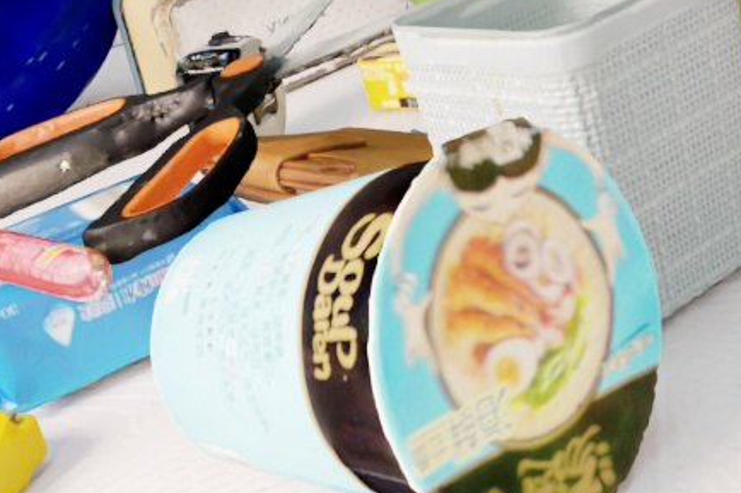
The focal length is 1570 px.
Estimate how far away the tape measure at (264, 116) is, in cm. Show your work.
Edges: (176, 58), (285, 128)
True size ≈ 6.6 cm
Size in pixels = sqrt((285 - 176)^2 + (128 - 58)^2) = 130 px
Distance from the camera = focal length * true size / size in pixels = 1570 * 6.6 / 130 = 79.7 cm
